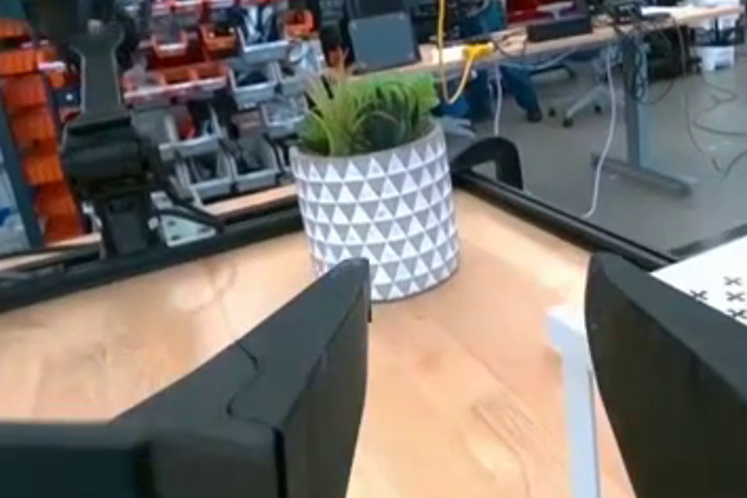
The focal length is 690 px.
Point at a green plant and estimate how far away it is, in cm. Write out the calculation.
Pixel: (368, 117)
Opposite edges: (309, 115), (429, 115)
Apparent span = 429 - 309 = 120 px
Actual span ≈ 10.0 cm
Distance = focal length × actual span / apparent span = 690 × 10.0 / 120 = 57.5 cm
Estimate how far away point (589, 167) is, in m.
3.508
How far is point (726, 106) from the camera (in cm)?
421.3
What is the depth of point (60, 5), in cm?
47.2
